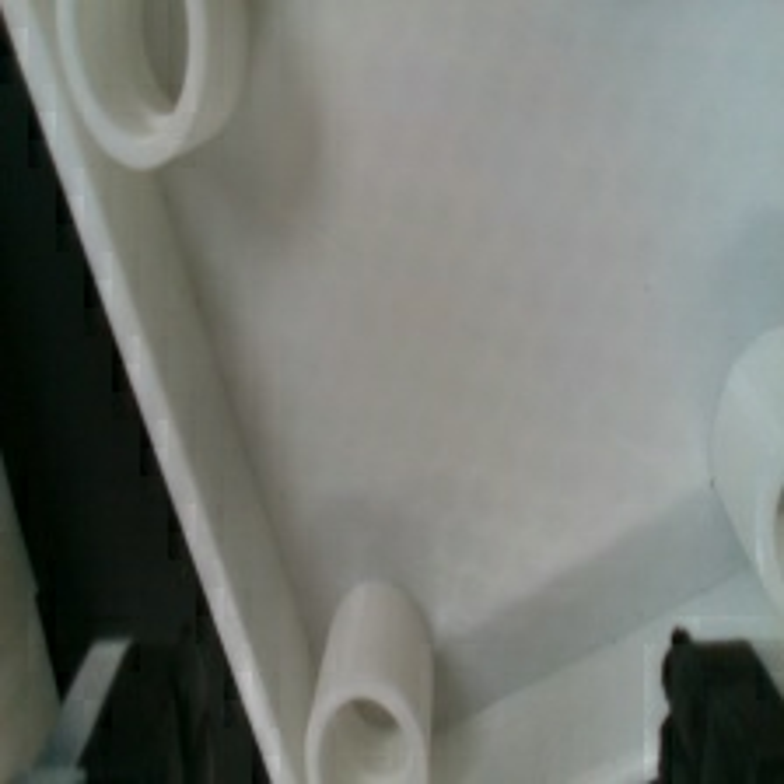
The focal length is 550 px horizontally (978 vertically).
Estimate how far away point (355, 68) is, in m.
0.14
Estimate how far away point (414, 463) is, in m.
0.16
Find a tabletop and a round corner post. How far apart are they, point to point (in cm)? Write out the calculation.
Tabletop: at (467, 295), depth ≈ 14.6 cm
Round corner post: at (365, 687), depth ≈ 14.0 cm
Gap across the image ≈ 6.2 cm
Depth gap = 14.6 - 14.0 = 0.6 cm
Total distance = sqrt(gap across the image^2 + depth gap^2) = sqrt(6.2^2 + 0.6^2) = 6.2 cm
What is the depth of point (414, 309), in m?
0.15
